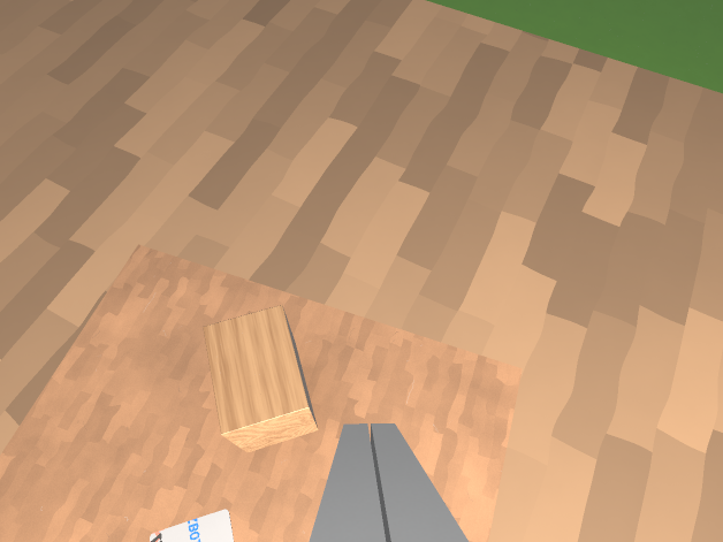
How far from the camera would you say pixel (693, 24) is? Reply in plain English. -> Roughly 152.2 cm.
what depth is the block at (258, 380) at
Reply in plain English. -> Somewhere near 30.6 cm.
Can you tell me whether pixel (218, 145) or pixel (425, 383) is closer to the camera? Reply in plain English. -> Pixel (425, 383) sits closer.
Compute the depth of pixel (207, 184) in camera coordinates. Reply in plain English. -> The camera is 47.3 cm from pixel (207, 184).
